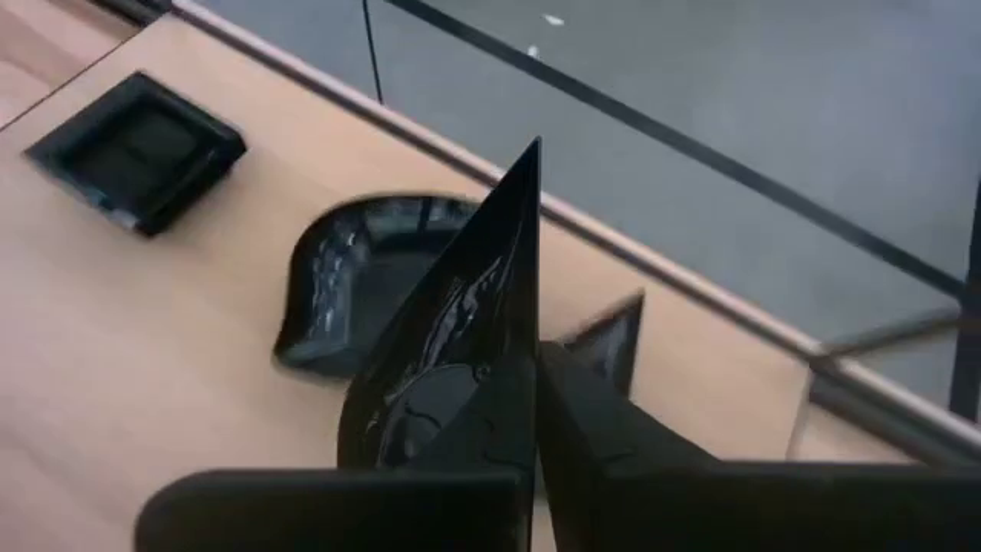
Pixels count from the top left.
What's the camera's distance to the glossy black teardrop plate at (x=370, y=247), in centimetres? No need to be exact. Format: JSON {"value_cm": 21}
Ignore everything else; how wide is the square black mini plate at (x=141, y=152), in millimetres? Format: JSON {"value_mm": 67}
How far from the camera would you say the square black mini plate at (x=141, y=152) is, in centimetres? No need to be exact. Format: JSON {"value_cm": 22}
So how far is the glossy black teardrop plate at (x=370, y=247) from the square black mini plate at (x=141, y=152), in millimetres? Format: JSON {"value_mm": 115}
